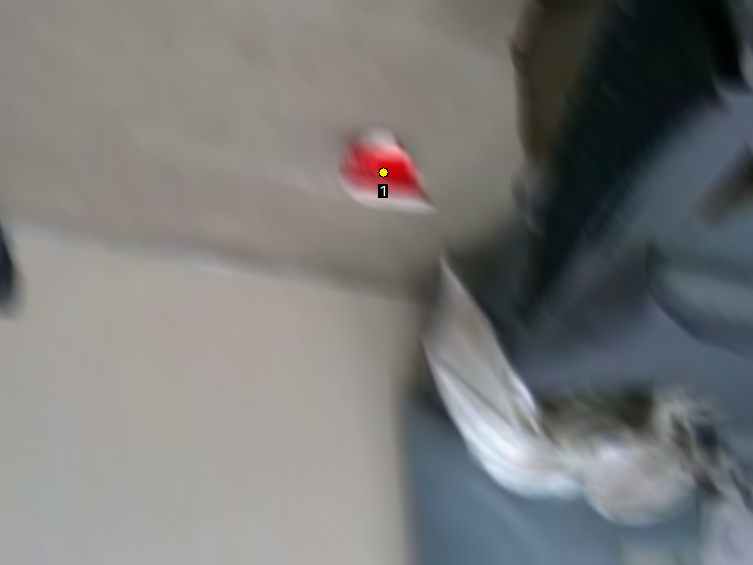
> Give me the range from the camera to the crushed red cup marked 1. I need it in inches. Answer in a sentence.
The estimated depth of the crushed red cup marked 1 from the camera is 42.1 inches.
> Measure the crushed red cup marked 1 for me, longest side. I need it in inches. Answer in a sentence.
The longest measurement of the crushed red cup marked 1 is around 5.3 inches.
